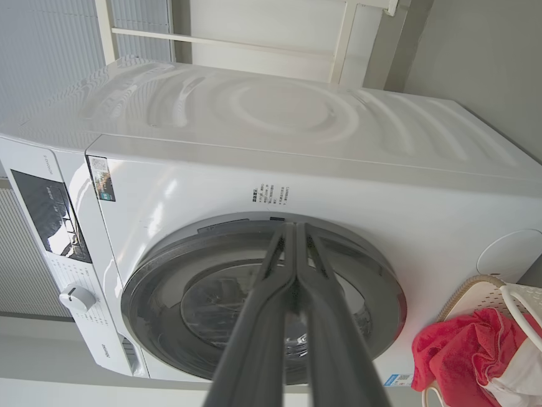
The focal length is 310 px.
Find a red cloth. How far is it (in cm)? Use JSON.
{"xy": [465, 346], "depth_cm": 50.5}
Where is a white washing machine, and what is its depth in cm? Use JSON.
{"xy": [179, 155], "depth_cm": 40.4}
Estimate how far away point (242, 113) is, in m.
0.549
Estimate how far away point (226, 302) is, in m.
0.601
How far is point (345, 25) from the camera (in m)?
1.145
